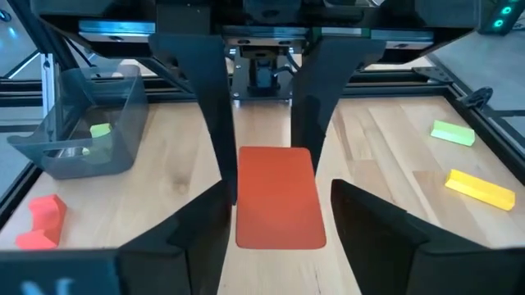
Find: distance between gripper tips and the yellow block at (484, 191). (Unit: mm)
381
The red block at (47, 208): lateral and vertical shift needed to align the TCP, in mm? Use signs: + is right and down.
-276, 131
How far left/right must the TCP travel to sit in line with the light green block at (447, 131), in mm? Use signs: + is right.
298
